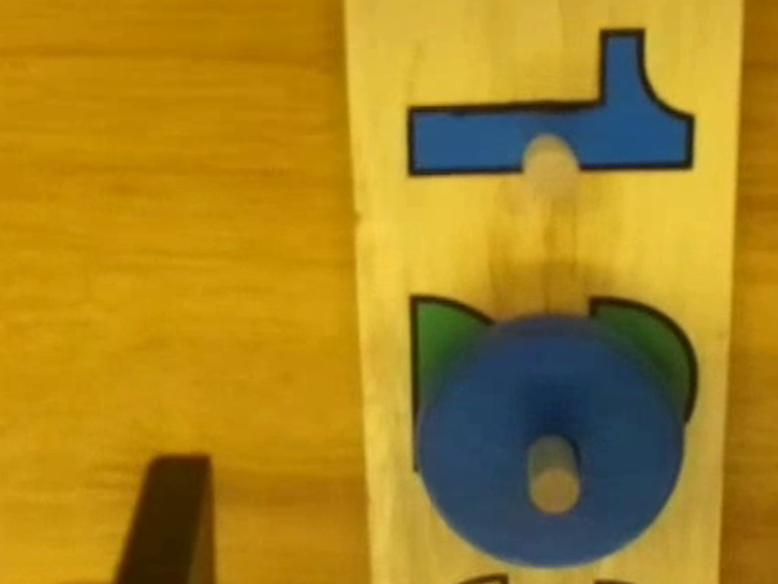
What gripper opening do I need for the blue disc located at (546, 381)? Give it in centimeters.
3.8
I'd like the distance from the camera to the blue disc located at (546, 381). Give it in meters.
0.188
